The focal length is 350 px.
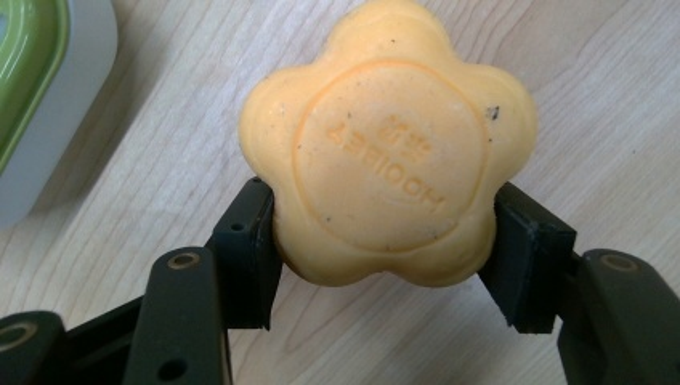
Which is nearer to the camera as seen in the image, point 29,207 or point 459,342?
point 29,207

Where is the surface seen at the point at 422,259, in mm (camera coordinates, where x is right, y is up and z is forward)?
(16, -13, 69)

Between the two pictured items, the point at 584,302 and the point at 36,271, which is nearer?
the point at 584,302

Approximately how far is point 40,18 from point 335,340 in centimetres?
12.8

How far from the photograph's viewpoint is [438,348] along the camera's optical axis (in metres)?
0.132

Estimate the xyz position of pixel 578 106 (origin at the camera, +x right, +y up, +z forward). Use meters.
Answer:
(0.077, 0.028, 0.111)

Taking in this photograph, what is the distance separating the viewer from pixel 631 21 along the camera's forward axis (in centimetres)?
10.5

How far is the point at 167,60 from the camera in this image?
11.1 cm

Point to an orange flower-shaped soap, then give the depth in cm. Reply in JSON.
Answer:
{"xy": [388, 151], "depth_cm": 6.2}

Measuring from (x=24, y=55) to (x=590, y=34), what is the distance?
153 millimetres

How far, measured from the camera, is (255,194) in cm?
8.2

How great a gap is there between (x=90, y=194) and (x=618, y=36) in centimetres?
18.1

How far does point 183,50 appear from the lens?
110mm

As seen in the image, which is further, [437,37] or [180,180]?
[180,180]

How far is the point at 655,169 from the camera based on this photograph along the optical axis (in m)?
0.115

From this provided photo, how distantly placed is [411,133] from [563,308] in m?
0.049

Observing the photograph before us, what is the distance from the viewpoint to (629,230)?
0.120 metres

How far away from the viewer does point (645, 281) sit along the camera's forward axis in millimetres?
62
